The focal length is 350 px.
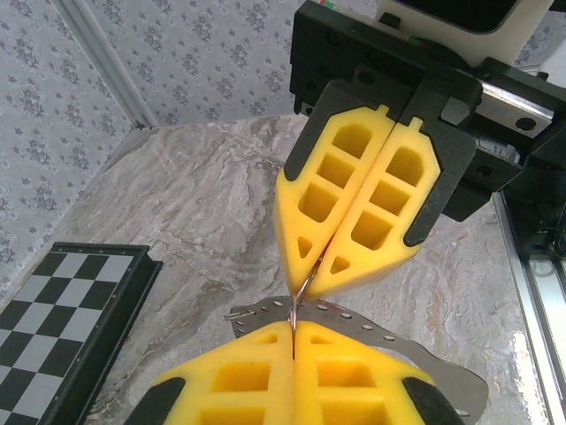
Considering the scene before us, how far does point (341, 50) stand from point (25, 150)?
68.9 cm

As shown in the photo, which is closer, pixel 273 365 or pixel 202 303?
pixel 273 365

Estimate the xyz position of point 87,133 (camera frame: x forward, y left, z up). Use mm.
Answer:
(735, 428, 170)

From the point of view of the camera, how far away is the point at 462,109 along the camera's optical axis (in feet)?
0.361

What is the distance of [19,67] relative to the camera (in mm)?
605

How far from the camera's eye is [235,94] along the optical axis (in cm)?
78.3

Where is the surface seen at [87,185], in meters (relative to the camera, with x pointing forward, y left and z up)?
(0.710, 0.411, 0.057)

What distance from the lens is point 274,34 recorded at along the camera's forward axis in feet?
2.190

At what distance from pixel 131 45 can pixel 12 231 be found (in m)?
0.441

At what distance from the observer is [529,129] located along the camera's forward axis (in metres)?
0.123

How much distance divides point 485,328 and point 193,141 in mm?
603

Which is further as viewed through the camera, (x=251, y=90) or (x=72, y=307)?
(x=251, y=90)

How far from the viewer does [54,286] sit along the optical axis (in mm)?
471

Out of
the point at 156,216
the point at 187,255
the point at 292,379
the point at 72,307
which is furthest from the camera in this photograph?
the point at 156,216

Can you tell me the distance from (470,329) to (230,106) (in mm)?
670

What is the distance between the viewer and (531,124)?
0.122 metres

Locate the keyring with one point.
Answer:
(294, 312)

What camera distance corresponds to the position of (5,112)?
0.581m
